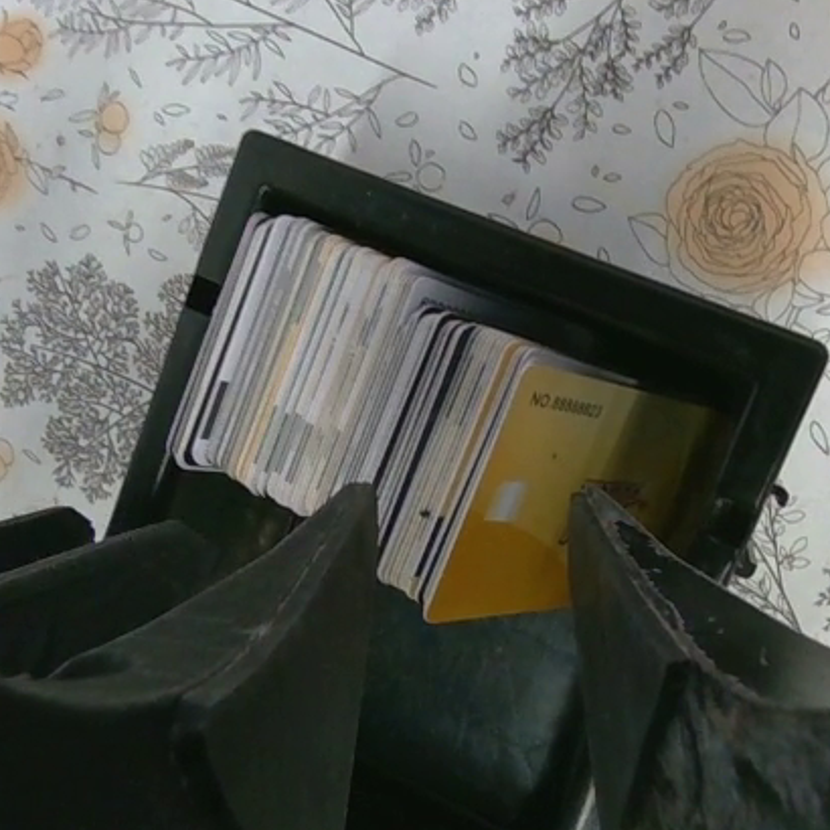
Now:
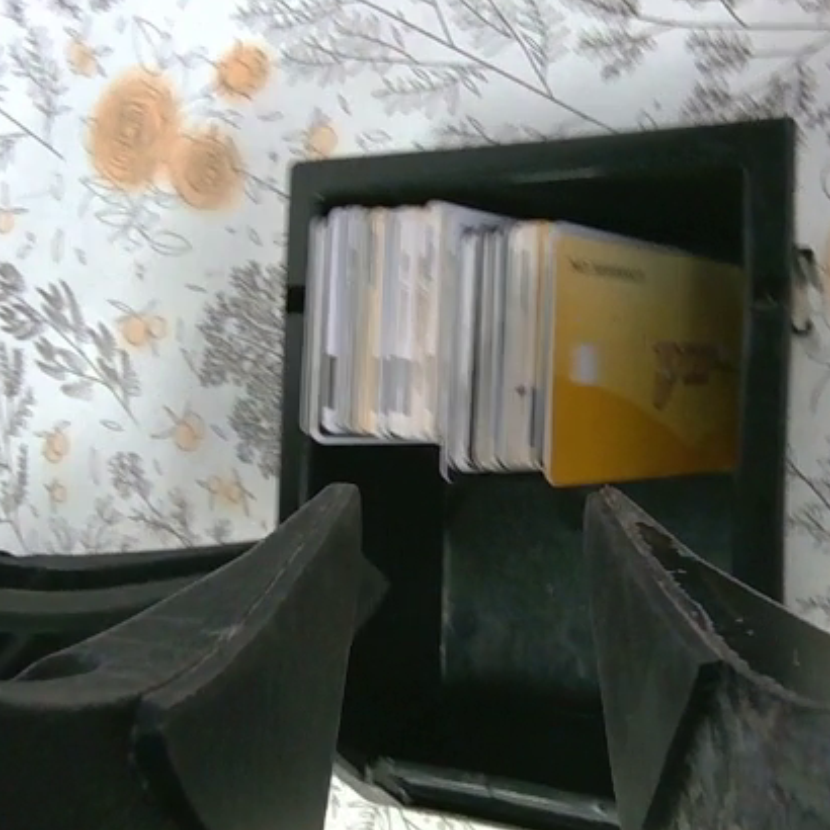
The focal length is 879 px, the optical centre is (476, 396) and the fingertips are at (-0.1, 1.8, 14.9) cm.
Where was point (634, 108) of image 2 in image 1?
[453, 61]
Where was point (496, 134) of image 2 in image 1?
[307, 98]
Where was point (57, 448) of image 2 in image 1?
out of view
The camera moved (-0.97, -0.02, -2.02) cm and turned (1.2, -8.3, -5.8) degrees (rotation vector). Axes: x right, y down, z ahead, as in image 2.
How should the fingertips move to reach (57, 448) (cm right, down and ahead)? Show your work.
In image 1: out of view, so can't triangulate
Estimated depth: about 35.2 cm
Right of the camera = (x - centre x) * depth / focal length = (57 - 476) * 35.2 / 879 = -16.8 cm
Down from the camera = (y - centre y) * depth / focal length = (448 - 396) * 35.2 / 879 = 2.1 cm
Offset = (right, down, depth) - fingertips = (-16.8, 2.1, 35.2) - (-0.1, 1.8, 14.9) = (-16.7, 0.3, 20.3) cm
Would the fingertips close on that exact spot? no
